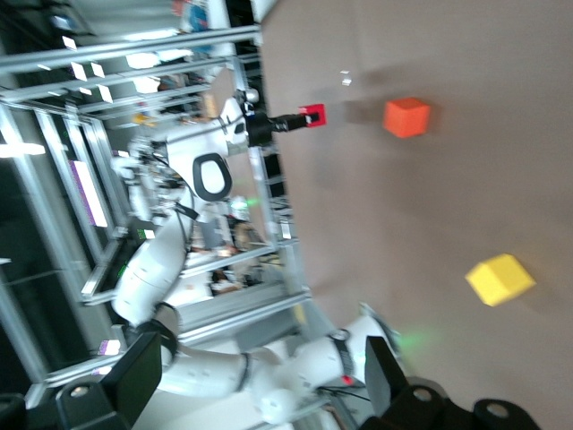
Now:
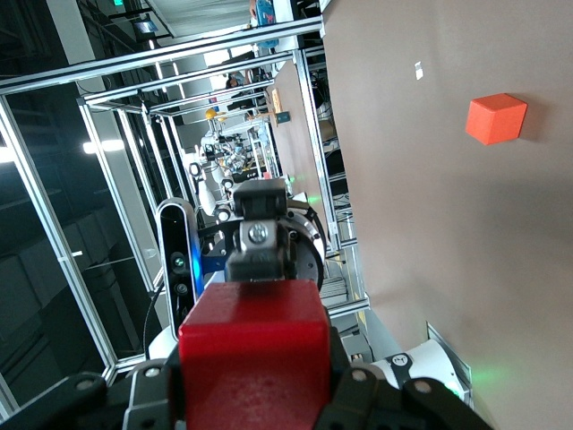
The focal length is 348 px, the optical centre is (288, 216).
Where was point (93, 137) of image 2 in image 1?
[9, 139]
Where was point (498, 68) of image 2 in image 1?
[407, 77]
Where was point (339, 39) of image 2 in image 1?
[276, 49]
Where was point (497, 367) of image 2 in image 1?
[418, 328]
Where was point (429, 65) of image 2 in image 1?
[354, 74]
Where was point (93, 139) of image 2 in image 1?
[9, 141]
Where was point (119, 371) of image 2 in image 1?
[51, 385]
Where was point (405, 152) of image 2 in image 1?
[337, 150]
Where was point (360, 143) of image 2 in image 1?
[296, 144]
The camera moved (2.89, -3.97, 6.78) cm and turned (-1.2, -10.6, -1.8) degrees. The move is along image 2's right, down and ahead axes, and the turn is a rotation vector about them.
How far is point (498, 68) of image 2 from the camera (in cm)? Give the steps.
Same point in image 1: (407, 77)
Lens distortion: small
Without the rotation = (407, 77) rotated by (1.2, 10.6, 1.8) degrees = (491, 61)
Disparity in x = 491 - 498 = -7 px, too small to triangulate
Depth ≈ 48.2 cm
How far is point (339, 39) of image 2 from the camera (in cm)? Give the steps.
Same point in image 1: (276, 49)
Lens distortion: small
Without the rotation = (276, 49) rotated by (1.2, 10.6, 1.8) degrees = (347, 39)
Disparity in x = 347 - 339 = 8 px, too small to triangulate
Depth ≈ 110.4 cm
